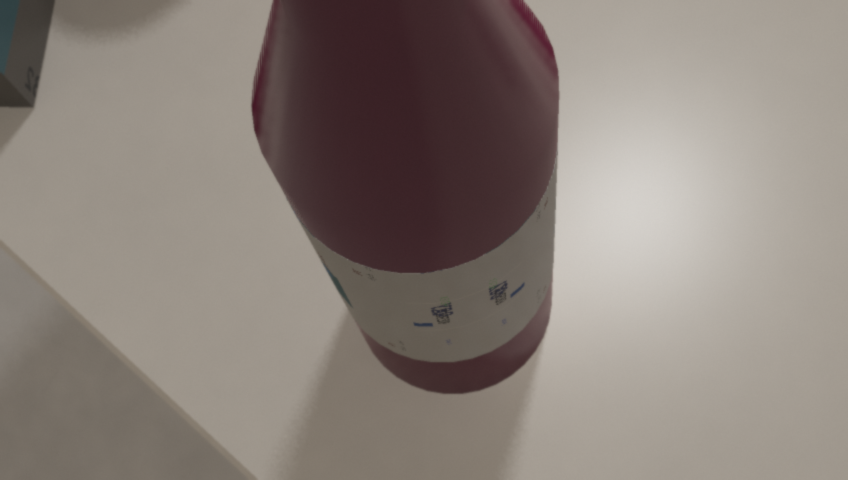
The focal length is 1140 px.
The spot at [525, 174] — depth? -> about 8.3 in
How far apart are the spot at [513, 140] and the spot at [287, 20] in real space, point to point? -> about 1.8 in
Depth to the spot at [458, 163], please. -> about 7.8 in
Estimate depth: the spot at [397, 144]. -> about 7.5 in
